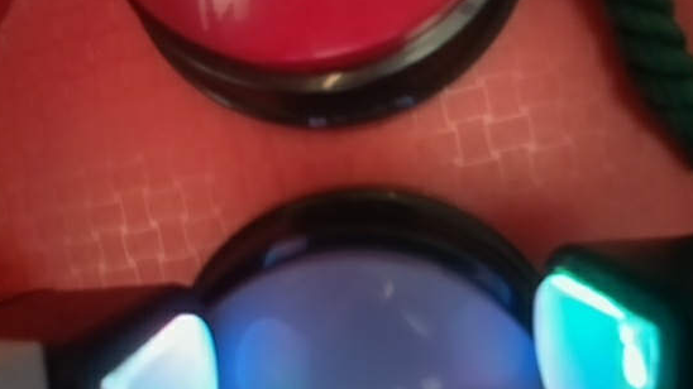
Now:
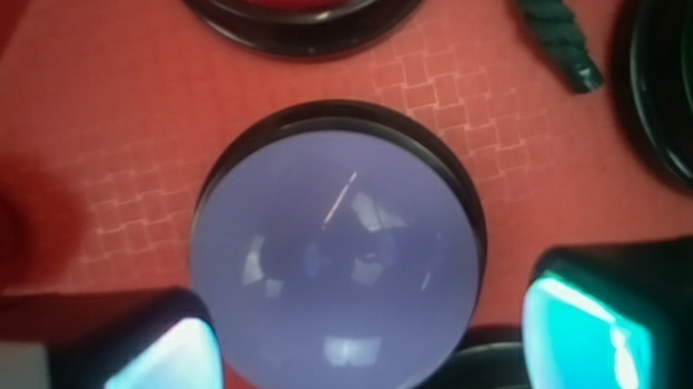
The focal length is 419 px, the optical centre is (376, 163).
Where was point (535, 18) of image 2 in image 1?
[649, 72]
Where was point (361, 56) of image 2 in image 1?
[399, 121]
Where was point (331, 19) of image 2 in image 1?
[357, 85]
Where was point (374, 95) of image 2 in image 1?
[418, 175]
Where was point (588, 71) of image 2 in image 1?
out of view
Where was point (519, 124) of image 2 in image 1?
[617, 215]
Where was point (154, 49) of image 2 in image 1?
[129, 112]
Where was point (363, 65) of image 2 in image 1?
[402, 133]
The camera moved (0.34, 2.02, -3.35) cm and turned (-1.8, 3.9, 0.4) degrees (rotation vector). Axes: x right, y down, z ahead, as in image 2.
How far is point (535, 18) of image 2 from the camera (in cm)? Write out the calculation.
Same point in image 1: (649, 72)
Lens distortion: too large to triangulate
Depth ~ 11.7 cm
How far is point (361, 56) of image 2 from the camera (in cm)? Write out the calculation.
Same point in image 1: (399, 121)
Lens distortion: small
Without the rotation = (399, 121) rotated by (1.8, -3.9, -0.4) degrees = (370, 108)
Shift in y = 108 - 56 = 52 px
Pixels from centre = 108 - 163 = -55 px
Depth = (focal length * move down - pixels from centre * move ahead) / shift = (419 * 2.02 - (-55) * (-3.35)) / 52 = (846.38 - 184.25) / 52 = 662.13 / 52 = 12.7 cm
